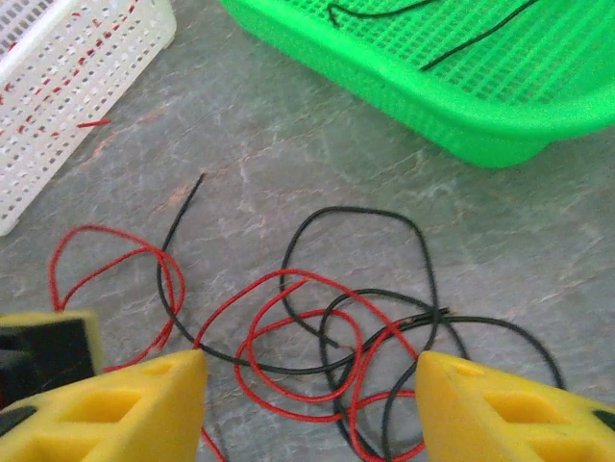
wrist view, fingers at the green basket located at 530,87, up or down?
up

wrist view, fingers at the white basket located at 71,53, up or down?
up

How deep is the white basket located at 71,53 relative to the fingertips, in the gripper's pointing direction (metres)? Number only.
0.256

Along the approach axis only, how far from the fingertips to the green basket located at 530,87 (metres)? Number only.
0.208

